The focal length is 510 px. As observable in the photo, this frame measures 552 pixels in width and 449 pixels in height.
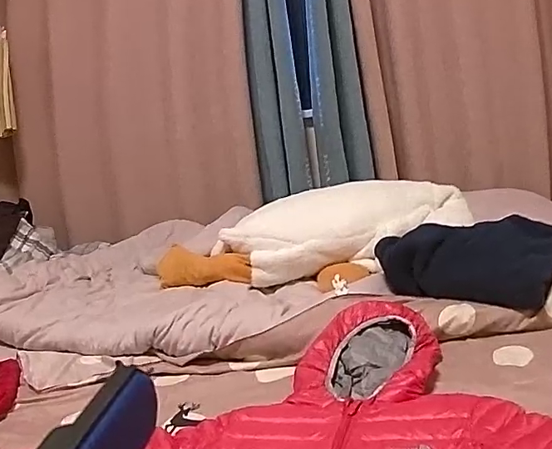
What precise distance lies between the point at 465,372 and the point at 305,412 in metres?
0.256

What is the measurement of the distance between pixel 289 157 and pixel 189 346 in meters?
0.882

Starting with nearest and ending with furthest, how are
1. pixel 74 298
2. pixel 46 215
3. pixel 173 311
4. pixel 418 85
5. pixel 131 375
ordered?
pixel 131 375
pixel 173 311
pixel 74 298
pixel 418 85
pixel 46 215

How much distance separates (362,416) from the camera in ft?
2.040

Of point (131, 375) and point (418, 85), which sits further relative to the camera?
point (418, 85)

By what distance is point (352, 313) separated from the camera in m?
0.814

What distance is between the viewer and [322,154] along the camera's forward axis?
5.328 feet

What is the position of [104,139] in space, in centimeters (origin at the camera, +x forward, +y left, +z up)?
(179.1, 63.9, 30.7)

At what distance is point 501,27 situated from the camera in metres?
1.435

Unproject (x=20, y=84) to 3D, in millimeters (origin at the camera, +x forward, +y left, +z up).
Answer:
(1776, 1023, 534)

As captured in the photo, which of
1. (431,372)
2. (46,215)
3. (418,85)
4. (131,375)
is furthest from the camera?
(46,215)

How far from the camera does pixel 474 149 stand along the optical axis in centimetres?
152.3

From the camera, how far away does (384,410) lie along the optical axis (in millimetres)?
626

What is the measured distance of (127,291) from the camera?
1.238 meters

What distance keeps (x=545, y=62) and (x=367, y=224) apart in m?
0.950

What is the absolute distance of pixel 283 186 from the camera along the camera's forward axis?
166.1 cm

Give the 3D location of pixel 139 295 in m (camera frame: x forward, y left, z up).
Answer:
(1.193, 0.332, -0.167)

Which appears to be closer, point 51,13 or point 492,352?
point 492,352

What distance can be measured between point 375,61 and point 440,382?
1.098 m

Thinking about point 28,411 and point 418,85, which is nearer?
point 28,411

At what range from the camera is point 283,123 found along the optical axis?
5.359 feet

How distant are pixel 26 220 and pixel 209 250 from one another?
889 mm

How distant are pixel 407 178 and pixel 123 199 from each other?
100.3 cm
